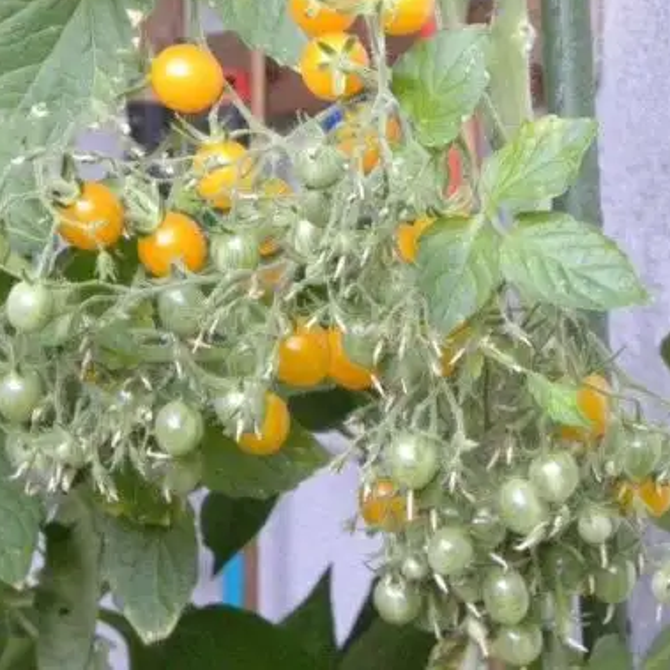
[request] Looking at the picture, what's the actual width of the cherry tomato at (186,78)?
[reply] 1.9cm
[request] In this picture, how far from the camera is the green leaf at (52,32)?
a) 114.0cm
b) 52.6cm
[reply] b)
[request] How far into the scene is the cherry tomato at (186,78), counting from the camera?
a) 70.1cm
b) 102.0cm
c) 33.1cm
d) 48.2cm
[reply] d)
